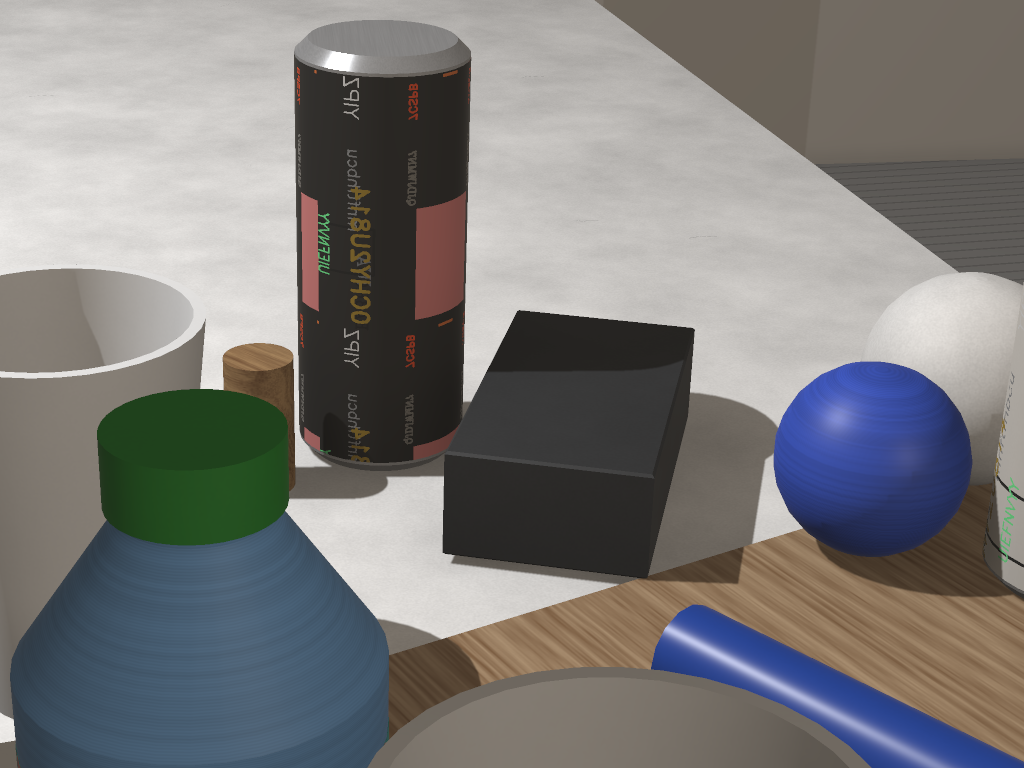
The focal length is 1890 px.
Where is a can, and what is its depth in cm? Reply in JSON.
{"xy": [381, 240], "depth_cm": 56.4}
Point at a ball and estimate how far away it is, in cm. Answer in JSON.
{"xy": [872, 458], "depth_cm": 52.1}
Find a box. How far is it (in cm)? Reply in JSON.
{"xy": [570, 445], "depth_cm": 53.9}
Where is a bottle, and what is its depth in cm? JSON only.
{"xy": [200, 611], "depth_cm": 29.4}
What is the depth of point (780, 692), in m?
0.448
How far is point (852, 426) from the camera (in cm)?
52.5
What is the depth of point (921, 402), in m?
0.528
